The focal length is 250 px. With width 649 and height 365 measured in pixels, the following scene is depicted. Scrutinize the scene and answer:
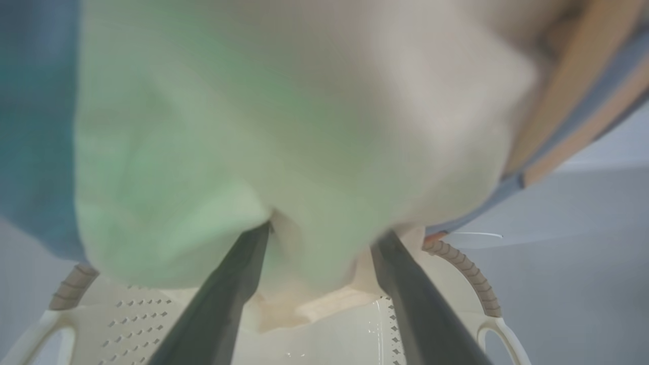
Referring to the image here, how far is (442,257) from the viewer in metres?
0.204

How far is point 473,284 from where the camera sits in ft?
0.659

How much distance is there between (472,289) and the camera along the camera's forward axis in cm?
20.3
